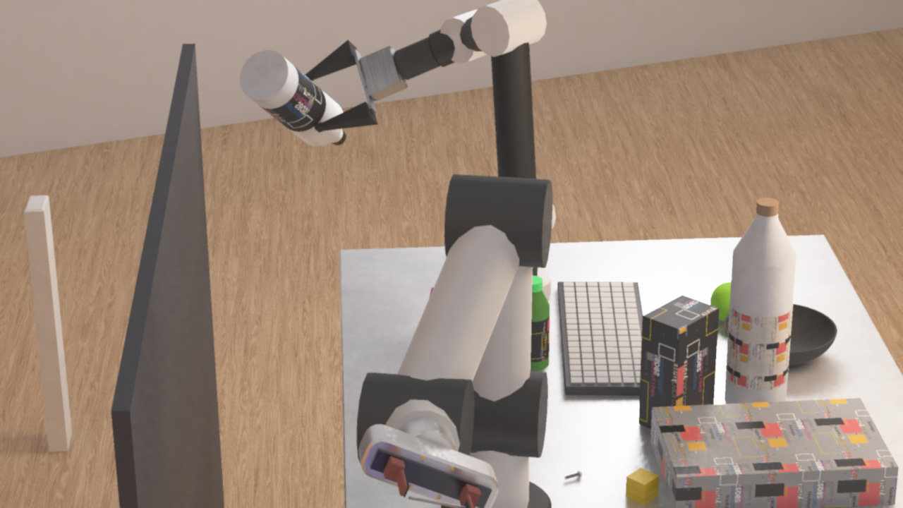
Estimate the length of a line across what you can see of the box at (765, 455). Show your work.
Physical span ~ 30.5 cm
Endpoints: (657, 461), (889, 450)
Apparent span = sqrt((889 - 657)**2 + (461 - 450)**2) = 232 px
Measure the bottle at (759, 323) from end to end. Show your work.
Physical span ~ 30.0 cm
Endpoints: (755, 402), (767, 197)
Apparent span = sqrt((767 - 755)**2 + (402 - 197)**2) = 205 px
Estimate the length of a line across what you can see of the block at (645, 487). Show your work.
Physical span ~ 4.8 cm
Endpoints: (626, 479), (658, 493)
Apparent span = sqrt((658 - 626)**2 + (493 - 479)**2) = 35 px
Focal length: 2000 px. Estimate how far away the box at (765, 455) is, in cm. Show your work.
Depth = focal length * physical span / apparent span = 2000 * 30.5 / 232 = 262.9 cm
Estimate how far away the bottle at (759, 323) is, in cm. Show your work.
Depth = focal length * physical span / apparent span = 2000 * 30.0 / 205 = 292.7 cm
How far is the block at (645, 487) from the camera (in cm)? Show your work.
Depth = focal length * physical span / apparent span = 2000 * 4.8 / 35 = 274.3 cm
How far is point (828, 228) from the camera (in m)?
5.052
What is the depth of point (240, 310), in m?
4.647
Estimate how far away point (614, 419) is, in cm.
284.1
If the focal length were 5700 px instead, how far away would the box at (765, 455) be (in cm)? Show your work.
Depth = focal length * physical span / apparent span = 5700 * 30.5 / 232 = 749.4 cm
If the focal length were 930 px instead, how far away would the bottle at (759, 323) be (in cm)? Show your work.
Depth = focal length * physical span / apparent span = 930 * 30.0 / 205 = 136.1 cm
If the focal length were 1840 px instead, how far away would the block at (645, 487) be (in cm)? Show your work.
Depth = focal length * physical span / apparent span = 1840 * 4.8 / 35 = 252.3 cm
